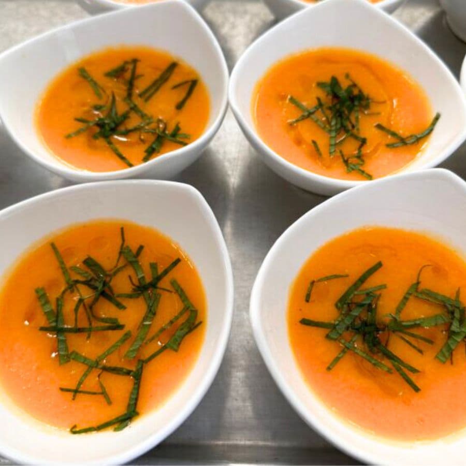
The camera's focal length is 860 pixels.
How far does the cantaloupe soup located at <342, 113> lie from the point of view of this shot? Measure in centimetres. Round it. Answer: 42 centimetres
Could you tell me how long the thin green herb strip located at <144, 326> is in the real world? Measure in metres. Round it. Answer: 0.03 metres
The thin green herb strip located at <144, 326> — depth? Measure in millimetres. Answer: 358 millimetres
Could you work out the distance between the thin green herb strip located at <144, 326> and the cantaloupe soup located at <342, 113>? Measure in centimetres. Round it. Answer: 15 centimetres
